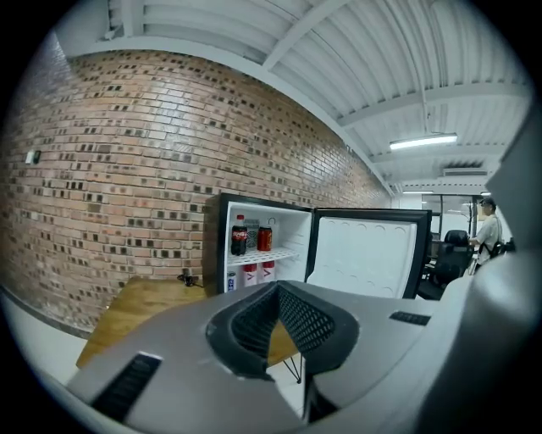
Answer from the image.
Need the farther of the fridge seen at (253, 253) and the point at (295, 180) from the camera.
The point at (295, 180).
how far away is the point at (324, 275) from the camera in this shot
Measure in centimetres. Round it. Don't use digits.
Forty-seven centimetres.
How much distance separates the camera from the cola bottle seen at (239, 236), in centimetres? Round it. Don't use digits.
Forty-eight centimetres.
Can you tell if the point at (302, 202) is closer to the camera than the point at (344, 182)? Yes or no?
Yes.
